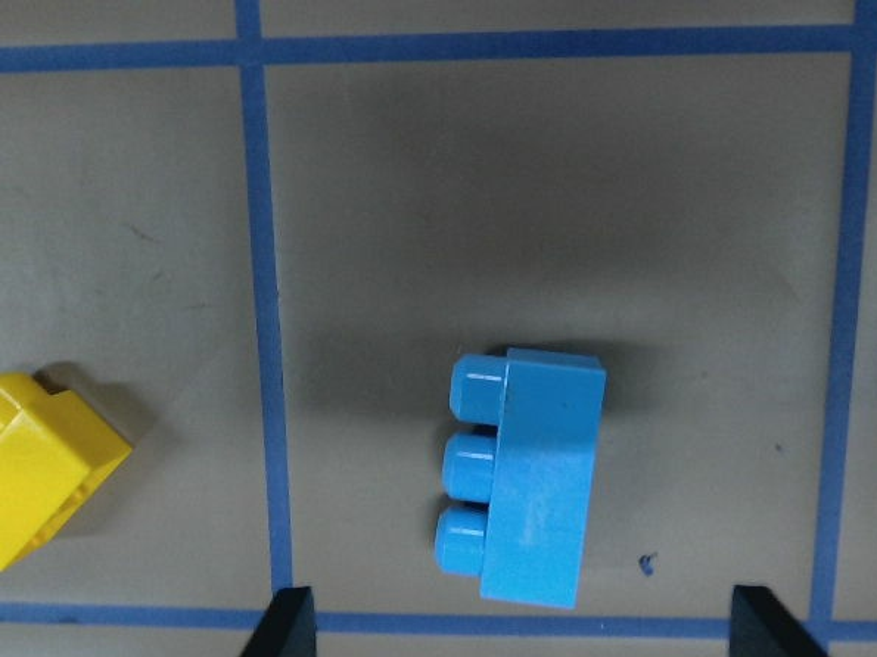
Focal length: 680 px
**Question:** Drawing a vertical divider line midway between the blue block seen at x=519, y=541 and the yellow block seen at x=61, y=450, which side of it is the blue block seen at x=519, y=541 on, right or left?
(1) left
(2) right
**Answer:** 2

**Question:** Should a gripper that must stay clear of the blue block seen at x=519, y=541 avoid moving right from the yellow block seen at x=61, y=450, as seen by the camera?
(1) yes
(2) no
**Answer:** 1

